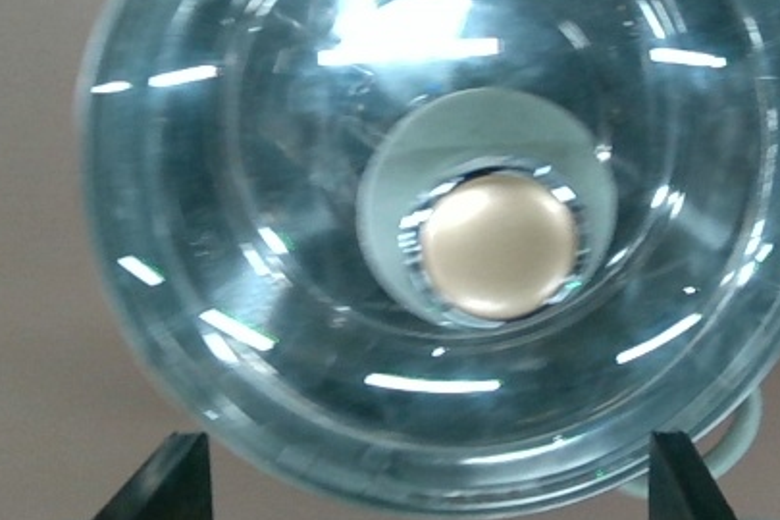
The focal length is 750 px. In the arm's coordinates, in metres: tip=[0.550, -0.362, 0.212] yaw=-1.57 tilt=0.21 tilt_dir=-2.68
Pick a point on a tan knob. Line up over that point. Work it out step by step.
Tan knob: pixel (499, 239)
Where the gripper would land: (415, 171)
Offset right in the picture ≈ 0.019 m
Offset up in the picture ≈ 0.037 m, ignoring height (the point only appears below the landing spot because of the viewpoint)
Picture right, in the arm's axes = (cos(yaw), sin(yaw)) = (cos(-1.57), sin(-1.57)) = (0.001, -1.000)
Picture up, in the arm's axes = (-sin(yaw), cos(yaw)) = (1.000, 0.001)
Move = offset right × picture right + offset up × picture up = 0.019 × (0.001, -1.000) + 0.037 × (1.000, 0.001) = (0.037, -0.019) m
Target = tip + move = (0.550, -0.362) + (0.037, -0.019) = (0.587, -0.381) m
Distance to move = √(0.037² + (-0.019)²) = 0.042 m
Lined up before the move (within 0.02 m)? 0.042 ≥ 0.02, so no
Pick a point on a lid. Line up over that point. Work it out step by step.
Lid: pixel (465, 110)
Where the gripper would land: (415, 171)
Offset right in the picture ≈ 0.013 m
Offset up in the picture ≈ 0.064 m
Picture right, in the arm's axes = (cos(yaw), sin(yaw)) = (cos(-1.57), sin(-1.57)) = (0.001, -1.000)
Picture up, in the arm's axes = (-sin(yaw), cos(yaw)) = (1.000, 0.001)
Move = offset right × picture right + offset up × picture up = 0.013 × (0.001, -1.000) + 0.064 × (1.000, 0.001) = (0.064, -0.013) m
Target = tip + move = (0.550, -0.362) + (0.064, -0.013) = (0.614, -0.375) m
Distance to move = √(0.064² + (-0.013)²) = 0.065 m
Lined up before the move (within 0.02 m)? 0.065 ≥ 0.02, so no
